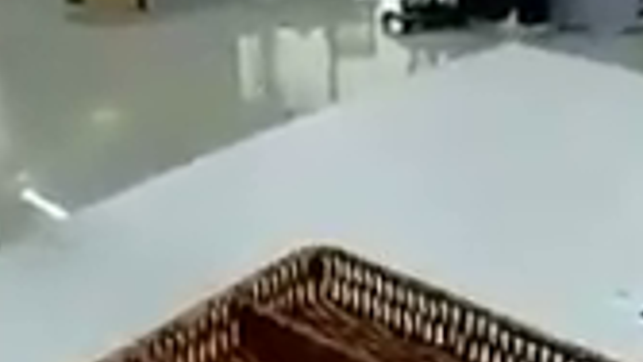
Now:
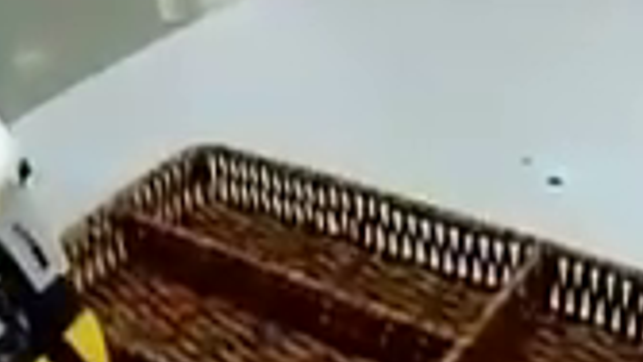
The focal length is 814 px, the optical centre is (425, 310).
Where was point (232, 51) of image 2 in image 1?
[337, 152]
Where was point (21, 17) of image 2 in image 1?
[104, 78]
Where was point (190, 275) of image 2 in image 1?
out of view
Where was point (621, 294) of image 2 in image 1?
out of view
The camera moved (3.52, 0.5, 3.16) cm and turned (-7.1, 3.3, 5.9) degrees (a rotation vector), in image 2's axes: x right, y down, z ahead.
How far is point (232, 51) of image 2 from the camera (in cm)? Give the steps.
In image 1: (337, 152)
Lens distortion: too large to triangulate
Depth ≈ 81.0 cm
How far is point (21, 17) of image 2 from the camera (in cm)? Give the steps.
In image 1: (104, 78)
Lens distortion: too large to triangulate
Depth ≈ 346.1 cm
